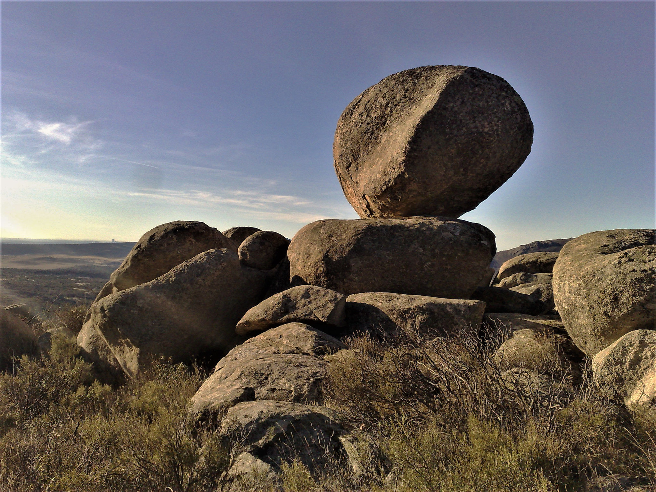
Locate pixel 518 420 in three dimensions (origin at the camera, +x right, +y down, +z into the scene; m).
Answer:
(1.51, 1.38, 3.17)

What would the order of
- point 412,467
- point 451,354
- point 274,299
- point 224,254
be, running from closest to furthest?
point 412,467
point 451,354
point 274,299
point 224,254

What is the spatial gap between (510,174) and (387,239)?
3032mm

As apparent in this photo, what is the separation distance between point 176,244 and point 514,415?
7943 millimetres

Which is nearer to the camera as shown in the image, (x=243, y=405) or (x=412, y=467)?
(x=412, y=467)

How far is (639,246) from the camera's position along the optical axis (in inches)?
198

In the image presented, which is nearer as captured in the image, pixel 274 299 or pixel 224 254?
pixel 274 299

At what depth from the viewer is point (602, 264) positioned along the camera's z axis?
4.82 metres

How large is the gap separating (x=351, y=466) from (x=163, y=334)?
4.94m

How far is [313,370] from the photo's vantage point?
4.63m

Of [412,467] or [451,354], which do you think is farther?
[451,354]

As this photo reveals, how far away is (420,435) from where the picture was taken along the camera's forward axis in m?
3.00

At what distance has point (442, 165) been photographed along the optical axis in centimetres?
786

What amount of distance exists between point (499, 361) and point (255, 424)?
8.93 ft

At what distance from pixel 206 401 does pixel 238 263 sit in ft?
13.5

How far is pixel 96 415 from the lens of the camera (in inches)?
174

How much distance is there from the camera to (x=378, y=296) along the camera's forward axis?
671 cm

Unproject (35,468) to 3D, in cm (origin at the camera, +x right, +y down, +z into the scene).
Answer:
(-237, 180, 325)

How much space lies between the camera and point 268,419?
3562mm

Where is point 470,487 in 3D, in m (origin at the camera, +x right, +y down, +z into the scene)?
(0.88, 1.49, 2.48)

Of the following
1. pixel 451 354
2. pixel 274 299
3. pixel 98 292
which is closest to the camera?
pixel 451 354

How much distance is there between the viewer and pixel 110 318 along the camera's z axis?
6.99 m

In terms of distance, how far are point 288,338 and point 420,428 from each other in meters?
2.83
